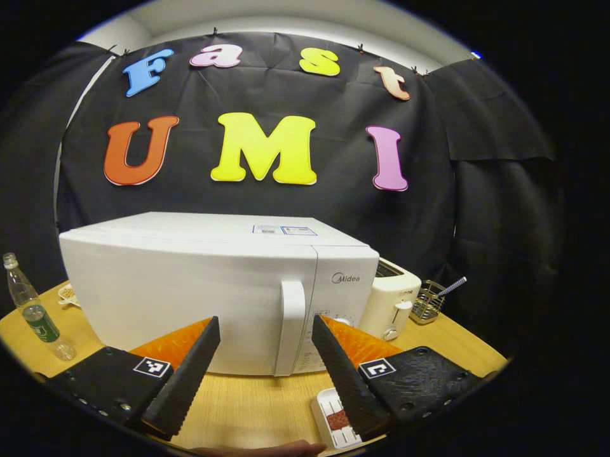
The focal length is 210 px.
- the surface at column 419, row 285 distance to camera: 12.6 in
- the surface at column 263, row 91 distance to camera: 23.2 in
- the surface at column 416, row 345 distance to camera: 12.5 in
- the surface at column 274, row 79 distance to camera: 23.3 in
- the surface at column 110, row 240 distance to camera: 5.4 in
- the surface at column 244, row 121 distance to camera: 23.1 in
